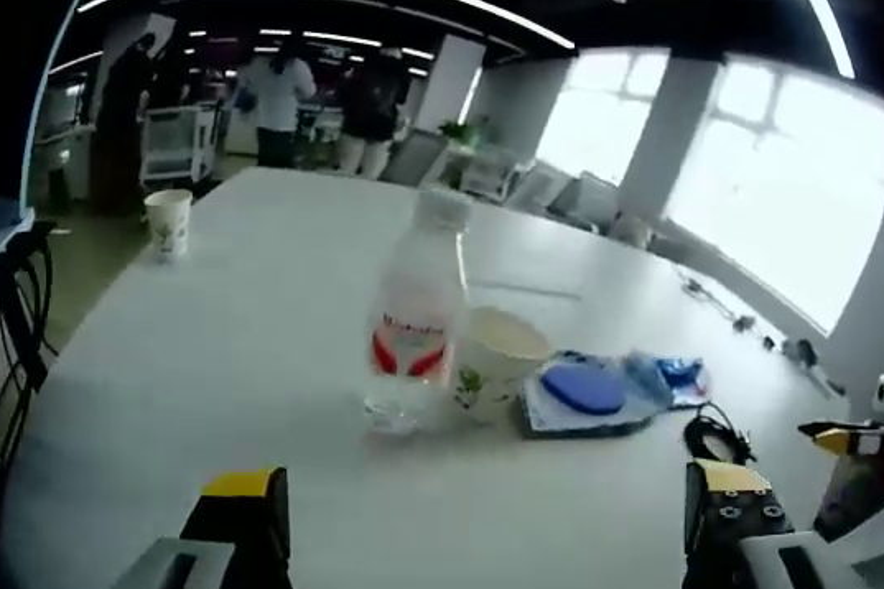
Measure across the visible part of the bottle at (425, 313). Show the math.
Physical span ≈ 5.3 cm
Edge pixels: (375, 301), (461, 323)
Span in the image = √((461 - 375)² + (323 - 301)²) = 89 px
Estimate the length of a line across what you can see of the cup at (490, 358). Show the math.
Physical span ≈ 9.0 cm
Edge pixels: (457, 406), (520, 318)
Span in the image = √((520 - 457)² + (406 - 318)²) = 108 px
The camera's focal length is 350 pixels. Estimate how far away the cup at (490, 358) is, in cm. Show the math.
Depth = focal length · physical span / span in the image = 350 · 9.0 / 108 = 29.2 cm
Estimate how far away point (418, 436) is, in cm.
25.7
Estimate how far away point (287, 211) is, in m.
0.561
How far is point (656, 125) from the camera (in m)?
2.569
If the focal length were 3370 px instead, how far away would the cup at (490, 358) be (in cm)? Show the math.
Depth = focal length · physical span / span in the image = 3370 · 9.0 / 108 = 280.8 cm
